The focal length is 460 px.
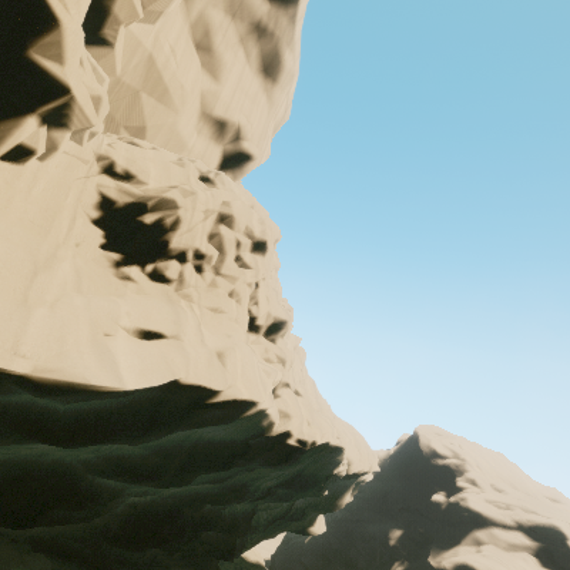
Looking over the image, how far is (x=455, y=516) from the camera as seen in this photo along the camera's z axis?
190ft

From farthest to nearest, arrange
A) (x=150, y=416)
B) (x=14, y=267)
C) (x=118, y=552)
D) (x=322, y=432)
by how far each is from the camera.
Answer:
1. (x=118, y=552)
2. (x=322, y=432)
3. (x=150, y=416)
4. (x=14, y=267)

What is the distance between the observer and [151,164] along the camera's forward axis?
14.6 metres

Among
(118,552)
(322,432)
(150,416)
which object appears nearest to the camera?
(150,416)

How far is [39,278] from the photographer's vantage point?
7547mm

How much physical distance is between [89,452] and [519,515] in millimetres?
56964

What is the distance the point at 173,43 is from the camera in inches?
707

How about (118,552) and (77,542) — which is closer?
(77,542)

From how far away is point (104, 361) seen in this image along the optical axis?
618 centimetres

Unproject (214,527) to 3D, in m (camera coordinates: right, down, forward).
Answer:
(-2.94, 9.38, 19.30)

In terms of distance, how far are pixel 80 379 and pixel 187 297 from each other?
20.4 feet

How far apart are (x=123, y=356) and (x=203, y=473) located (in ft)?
29.1

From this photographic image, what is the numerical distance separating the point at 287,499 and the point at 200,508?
3772 mm

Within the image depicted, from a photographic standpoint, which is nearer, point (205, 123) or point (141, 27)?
point (141, 27)

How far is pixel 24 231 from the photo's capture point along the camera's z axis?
340 inches

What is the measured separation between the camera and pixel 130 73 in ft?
54.1

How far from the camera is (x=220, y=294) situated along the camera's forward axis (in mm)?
12413

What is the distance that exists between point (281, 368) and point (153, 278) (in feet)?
16.0

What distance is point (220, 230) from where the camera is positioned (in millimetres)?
13333

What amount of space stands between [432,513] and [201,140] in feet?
180

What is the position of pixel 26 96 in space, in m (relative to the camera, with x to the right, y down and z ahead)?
(-5.65, -4.11, 8.94)

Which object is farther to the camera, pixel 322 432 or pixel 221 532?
pixel 221 532

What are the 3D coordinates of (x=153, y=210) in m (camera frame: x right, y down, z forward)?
(-3.72, -2.12, 12.23)
